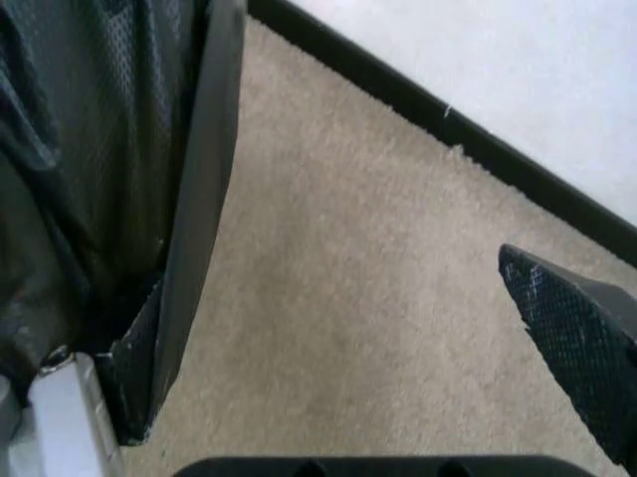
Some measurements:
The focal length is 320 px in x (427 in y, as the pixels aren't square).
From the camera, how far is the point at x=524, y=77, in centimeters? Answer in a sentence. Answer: The distance from the camera to the point at x=524, y=77 is 44.4cm.
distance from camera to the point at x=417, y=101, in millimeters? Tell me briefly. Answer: The point at x=417, y=101 sits 538mm from the camera.
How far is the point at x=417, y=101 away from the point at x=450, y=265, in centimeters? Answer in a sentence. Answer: The estimated distance from the point at x=450, y=265 to the point at x=417, y=101 is 21.3cm.
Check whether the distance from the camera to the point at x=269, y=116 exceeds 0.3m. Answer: yes
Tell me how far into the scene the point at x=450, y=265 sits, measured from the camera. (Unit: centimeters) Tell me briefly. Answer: The point at x=450, y=265 sits 47.4cm from the camera.
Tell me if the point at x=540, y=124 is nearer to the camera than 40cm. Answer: no
